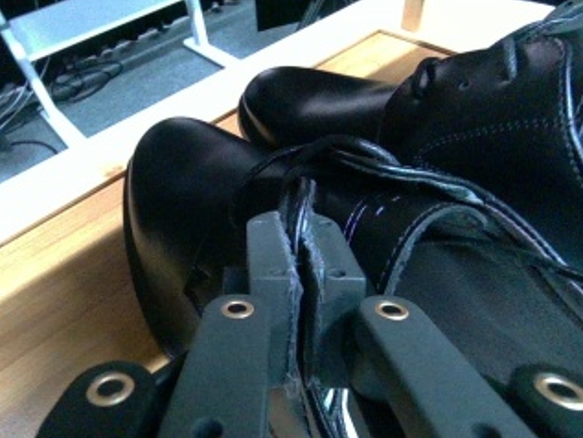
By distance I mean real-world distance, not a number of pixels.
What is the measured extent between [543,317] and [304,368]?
0.233ft

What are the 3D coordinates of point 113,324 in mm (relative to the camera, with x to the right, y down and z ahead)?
(-92, 54, 196)

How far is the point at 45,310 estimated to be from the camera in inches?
8.00

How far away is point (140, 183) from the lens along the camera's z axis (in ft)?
0.64

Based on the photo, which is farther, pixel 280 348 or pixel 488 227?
pixel 488 227

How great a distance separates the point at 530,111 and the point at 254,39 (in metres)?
2.04

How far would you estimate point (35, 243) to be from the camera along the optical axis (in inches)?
9.17

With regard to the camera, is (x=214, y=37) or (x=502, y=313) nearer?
(x=502, y=313)

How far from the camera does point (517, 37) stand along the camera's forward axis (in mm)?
133

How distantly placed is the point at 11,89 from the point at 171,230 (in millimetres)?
2151

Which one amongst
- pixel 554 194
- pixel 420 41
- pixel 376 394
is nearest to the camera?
pixel 376 394

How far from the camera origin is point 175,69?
1834 millimetres

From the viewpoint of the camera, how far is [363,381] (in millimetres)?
73

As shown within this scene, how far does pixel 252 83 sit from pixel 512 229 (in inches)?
7.26

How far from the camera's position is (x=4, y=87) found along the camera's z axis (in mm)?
1748

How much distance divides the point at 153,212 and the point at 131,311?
0.06 meters

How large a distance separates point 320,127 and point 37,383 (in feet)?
0.63

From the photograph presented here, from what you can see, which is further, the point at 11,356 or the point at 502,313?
the point at 11,356

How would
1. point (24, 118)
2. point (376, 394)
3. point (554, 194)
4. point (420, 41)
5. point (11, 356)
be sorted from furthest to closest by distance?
point (24, 118) → point (420, 41) → point (11, 356) → point (554, 194) → point (376, 394)

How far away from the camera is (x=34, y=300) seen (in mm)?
207

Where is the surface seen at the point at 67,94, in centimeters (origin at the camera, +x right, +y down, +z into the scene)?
(-103.5, -57.4, 173.4)

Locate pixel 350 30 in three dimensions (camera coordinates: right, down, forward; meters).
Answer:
(0.055, -0.180, 0.385)

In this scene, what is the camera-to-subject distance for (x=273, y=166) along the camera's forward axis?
0.15 m
